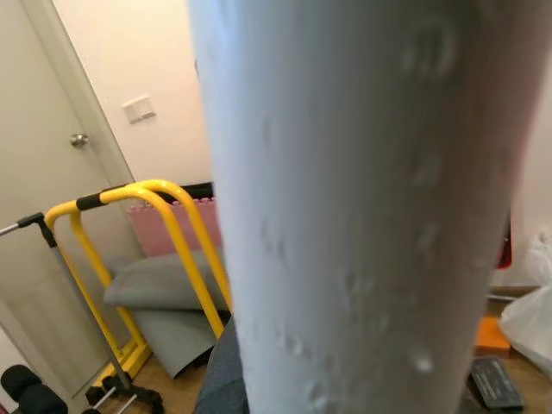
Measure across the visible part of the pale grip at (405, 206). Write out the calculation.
True size ≈ 5.5 cm
Edges: (217, 206), (510, 206)
Size in pixels = 510 - 217 = 293 px
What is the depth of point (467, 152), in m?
0.061
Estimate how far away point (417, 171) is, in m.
0.060
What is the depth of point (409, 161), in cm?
6.0
